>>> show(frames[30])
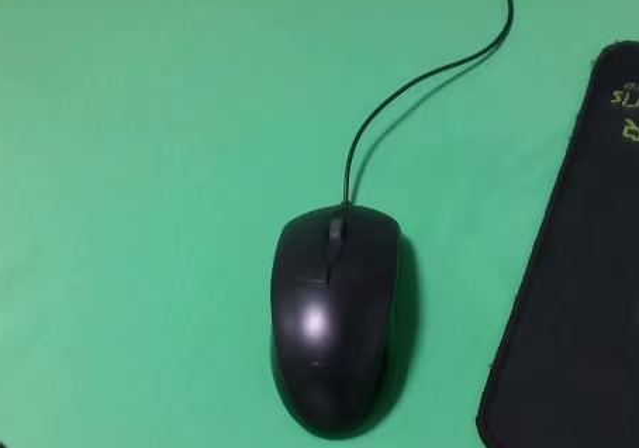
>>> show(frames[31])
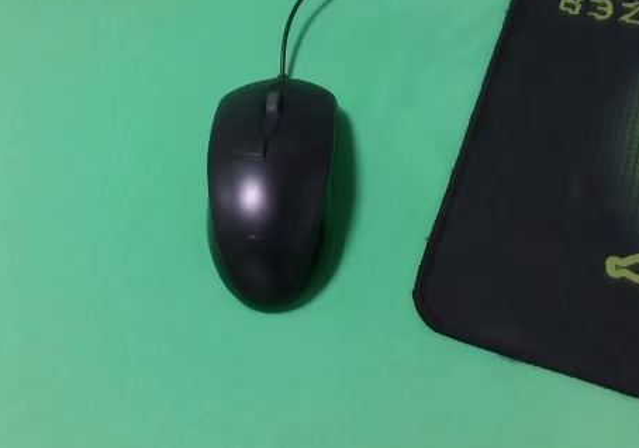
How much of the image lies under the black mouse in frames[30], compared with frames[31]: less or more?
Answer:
less
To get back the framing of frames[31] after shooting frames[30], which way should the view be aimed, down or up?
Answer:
down
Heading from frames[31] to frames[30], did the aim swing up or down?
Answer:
up
